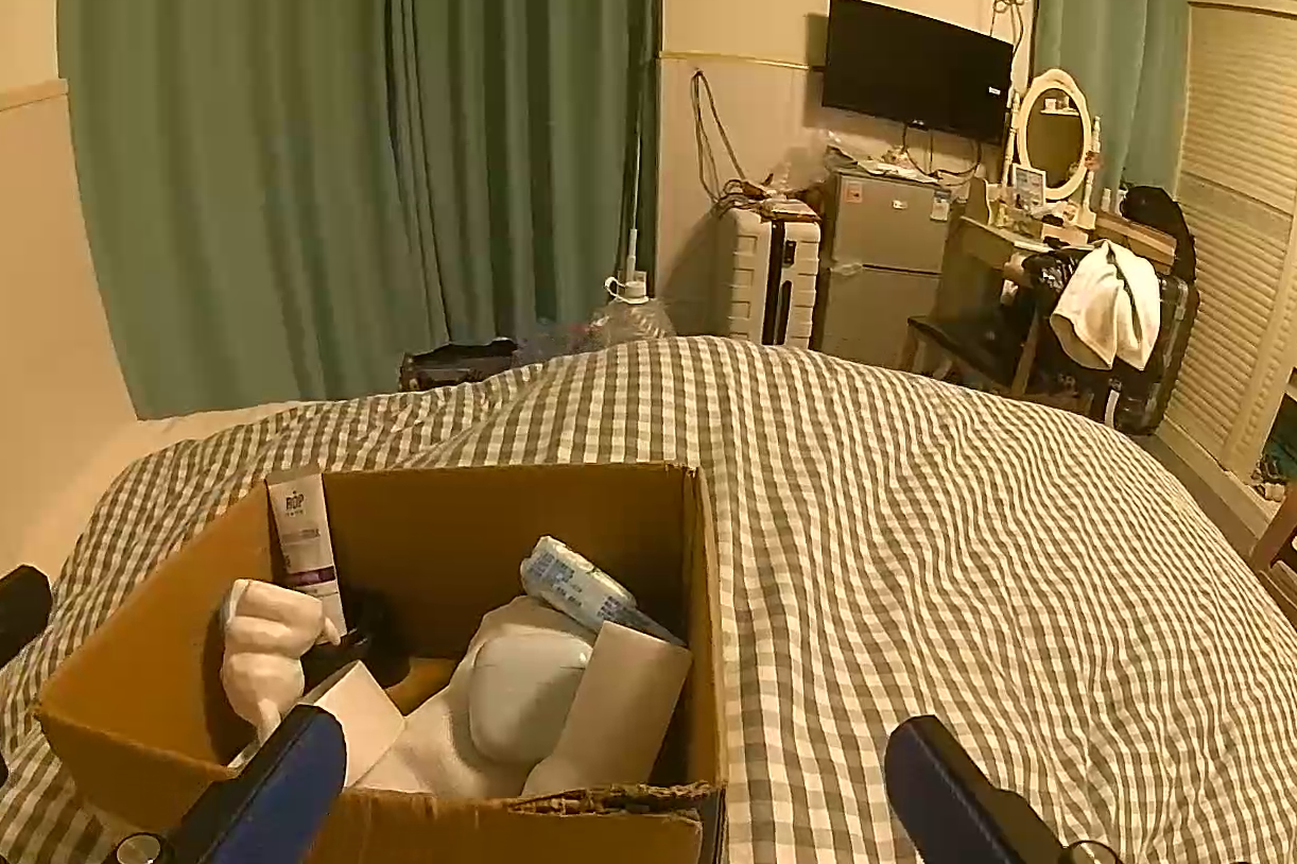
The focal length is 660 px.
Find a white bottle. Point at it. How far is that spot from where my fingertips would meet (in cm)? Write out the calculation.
Where the fingertips would meet: pixel (622, 707), depth ≈ 12.9 cm
White bottle: pixel (620, 711), depth ≈ 20.3 cm
Ahead = object depth - fingertip depth = 20.3 - 12.9 = 7.4 cm
Right of the fingertips ≈ 0.0 cm
Down from the fingertips ≈ 2.2 cm
Distance = sqrt(ahead^2 + right^2 + down^2) = sqrt(7.4^2 + 0.0^2 + 2.2^2) = 7.7 cm
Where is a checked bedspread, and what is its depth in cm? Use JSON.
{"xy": [991, 579], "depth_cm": 47.1}
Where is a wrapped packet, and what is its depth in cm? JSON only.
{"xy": [572, 581], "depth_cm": 25.4}
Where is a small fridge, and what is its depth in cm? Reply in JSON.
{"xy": [880, 249], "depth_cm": 183.4}
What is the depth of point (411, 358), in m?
2.230
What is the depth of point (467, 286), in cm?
234.9
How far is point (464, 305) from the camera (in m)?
2.388
